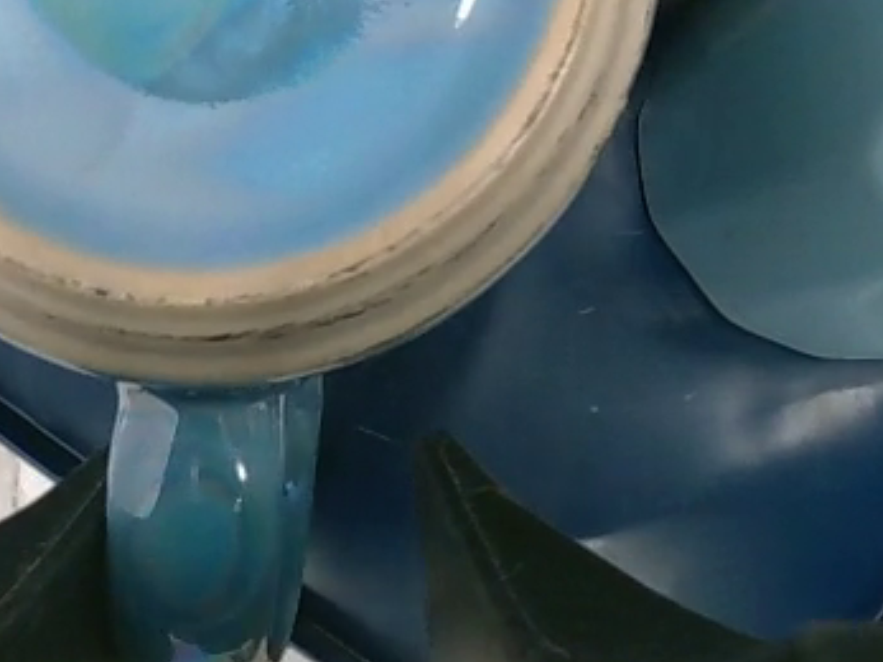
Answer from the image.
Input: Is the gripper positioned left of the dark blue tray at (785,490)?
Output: yes
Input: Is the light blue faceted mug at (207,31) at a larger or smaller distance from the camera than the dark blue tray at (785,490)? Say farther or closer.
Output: closer
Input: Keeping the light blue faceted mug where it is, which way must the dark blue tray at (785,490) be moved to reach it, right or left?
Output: left
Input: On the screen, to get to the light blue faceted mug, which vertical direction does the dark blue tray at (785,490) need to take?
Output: up
